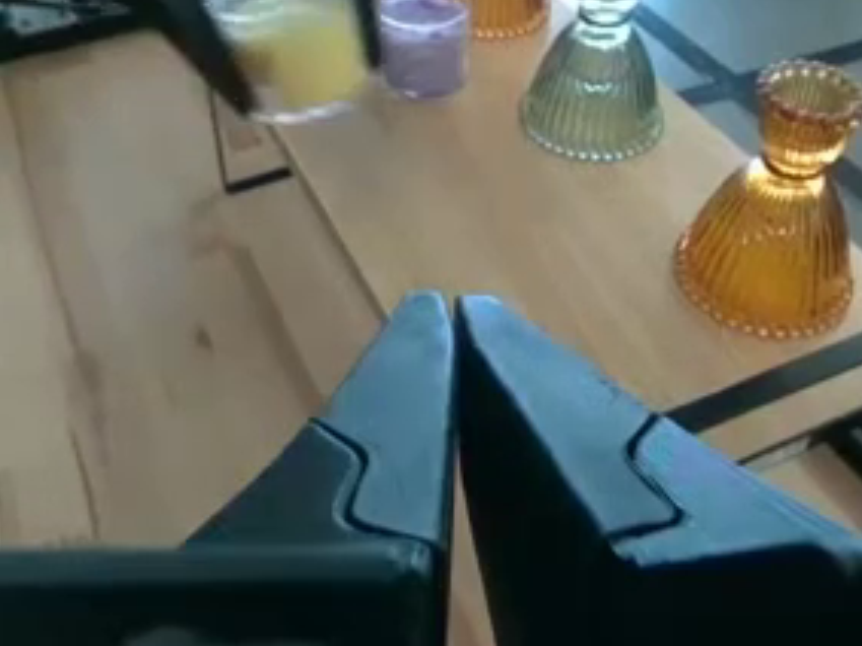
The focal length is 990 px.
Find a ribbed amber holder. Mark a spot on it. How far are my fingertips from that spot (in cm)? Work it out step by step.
Where the fingertips would meet: at (467, 354), depth ≈ 10.9 cm
Ribbed amber holder: at (763, 272), depth ≈ 36.6 cm
Forward = object depth - fingertip depth = 36.6 - 10.9 = 25.7 cm
Right of the fingertips ≈ 13.5 cm
Down from the fingertips ≈ 1.4 cm
Total distance = sqrt(forward^2 + right^2 + down^2) = sqrt(25.7^2 + 13.5^2 + 1.4^2) = 29.1 cm
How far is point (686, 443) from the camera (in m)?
0.07
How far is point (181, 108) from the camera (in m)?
0.74
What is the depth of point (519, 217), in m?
0.43
